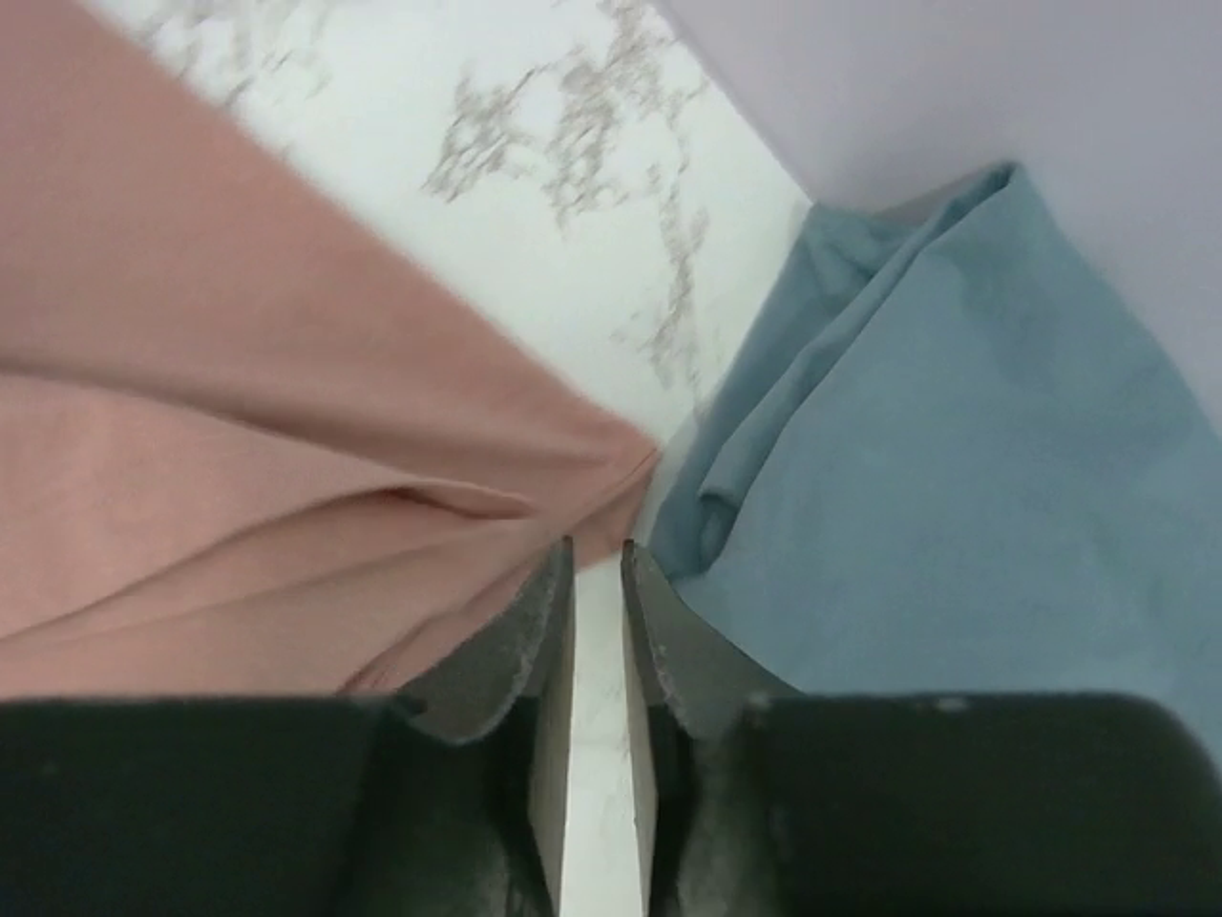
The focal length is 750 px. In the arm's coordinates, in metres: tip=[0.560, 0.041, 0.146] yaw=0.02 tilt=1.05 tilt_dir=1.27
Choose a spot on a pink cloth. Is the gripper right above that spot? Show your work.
Pink cloth: at (287, 472)
Going straight down, the gripper lands at: (426, 554)
Gap right in the picture: about -0.045 m
Gap up in the picture: about 0.027 m
Picture right, in the arm's axes = (cos(yaw), sin(yaw)) = (cos(0.02), sin(0.02)) = (1.000, 0.020)
Picture up, in the arm's axes = (-sin(yaw), cos(yaw)) = (-0.020, 1.000)
Move = gap right * picture right + gap up * picture up = -0.045 * (1.000, 0.020) + 0.027 * (-0.020, 1.000) = (-0.046, 0.026) m
Goal = tip + move = (0.560, 0.041) + (-0.046, 0.026) = (0.514, 0.067) m
Length of the move = sqrt((-0.046)^2 + 0.026^2) = 0.053 m
Lined up (within 0.02 m)? 0.053 >= 0.02, so no
